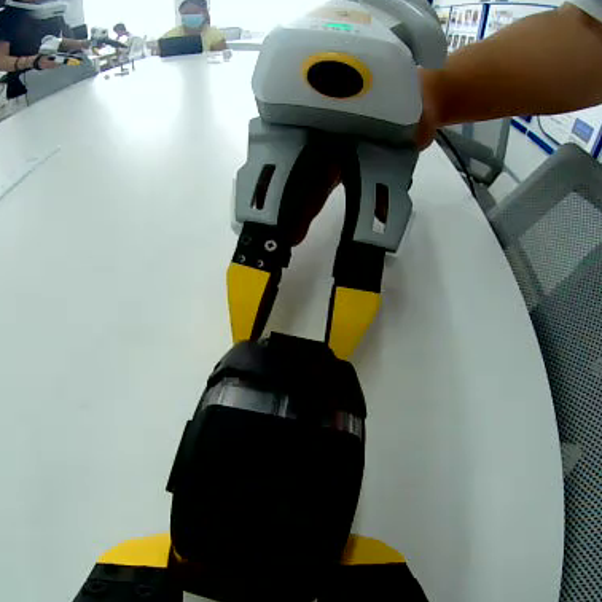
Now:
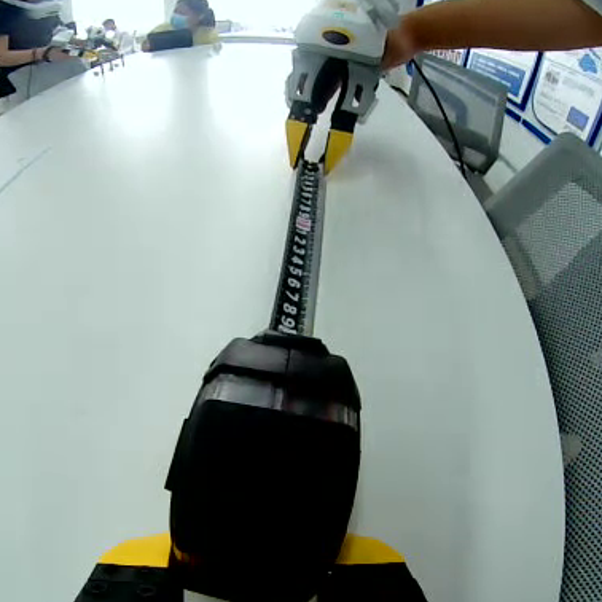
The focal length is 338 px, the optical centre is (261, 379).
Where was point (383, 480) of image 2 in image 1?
[383, 482]
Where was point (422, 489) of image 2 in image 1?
[423, 493]
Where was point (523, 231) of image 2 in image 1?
[525, 240]
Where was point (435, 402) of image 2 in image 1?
[436, 406]
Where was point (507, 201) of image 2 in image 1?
[510, 210]
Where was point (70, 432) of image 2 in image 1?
[73, 429]
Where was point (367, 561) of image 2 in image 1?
[368, 561]
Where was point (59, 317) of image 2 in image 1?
[64, 316]
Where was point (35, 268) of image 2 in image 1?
[41, 267]
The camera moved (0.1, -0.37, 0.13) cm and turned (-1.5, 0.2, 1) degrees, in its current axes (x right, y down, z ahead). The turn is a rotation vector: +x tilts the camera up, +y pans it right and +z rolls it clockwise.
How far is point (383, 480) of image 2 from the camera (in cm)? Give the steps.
Match in image 1: (383, 482)
Lens distortion: too large to triangulate
Estimated depth ≈ 15.9 cm
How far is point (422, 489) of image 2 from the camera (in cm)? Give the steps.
Match in image 1: (423, 493)
Lens distortion: too large to triangulate
Estimated depth ≈ 15.7 cm
